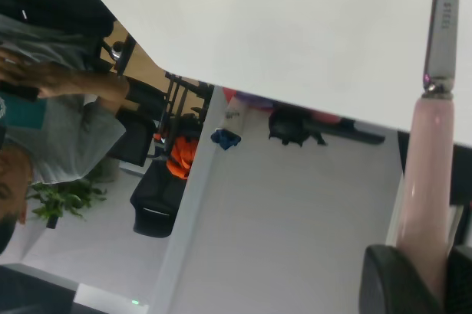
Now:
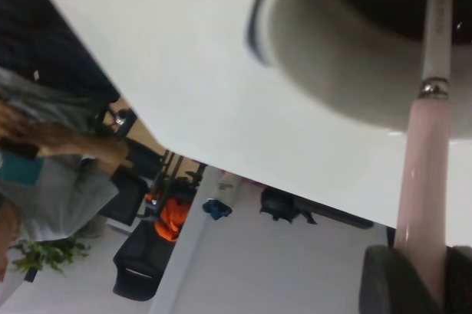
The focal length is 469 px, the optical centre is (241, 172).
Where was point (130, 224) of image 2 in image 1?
[142, 165]
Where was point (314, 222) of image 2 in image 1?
[324, 143]
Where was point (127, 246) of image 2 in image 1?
[141, 187]
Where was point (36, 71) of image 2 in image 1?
[23, 10]
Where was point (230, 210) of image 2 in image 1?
[239, 139]
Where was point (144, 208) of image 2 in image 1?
[154, 148]
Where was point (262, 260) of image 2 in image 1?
[275, 184]
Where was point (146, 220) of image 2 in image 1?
[158, 159]
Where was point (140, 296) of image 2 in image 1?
[159, 233]
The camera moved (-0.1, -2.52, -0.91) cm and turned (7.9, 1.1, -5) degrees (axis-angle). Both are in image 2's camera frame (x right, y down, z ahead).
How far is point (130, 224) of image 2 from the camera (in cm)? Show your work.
Same point in image 1: (142, 165)
Lens distortion: small
Without the rotation = (142, 165) rotated by (-7.9, -1.1, 5) degrees = (130, 221)
Parallax in y = 221 − 224 = -3 px, too small to triangulate
Estimated depth ≈ 304.5 cm
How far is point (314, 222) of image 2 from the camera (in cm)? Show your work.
Same point in image 1: (324, 143)
Lens distortion: small
Without the rotation = (324, 143) rotated by (-7.9, -1.1, 5) degrees = (314, 215)
Parallax in y = 215 − 222 = -7 px, too small to triangulate
Estimated depth ≈ 148.3 cm
